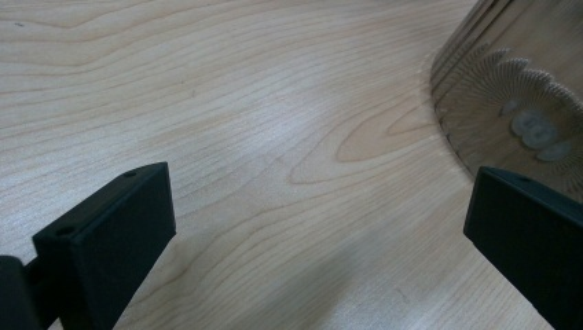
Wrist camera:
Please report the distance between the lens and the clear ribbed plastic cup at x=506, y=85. Roughly 14.3 cm.
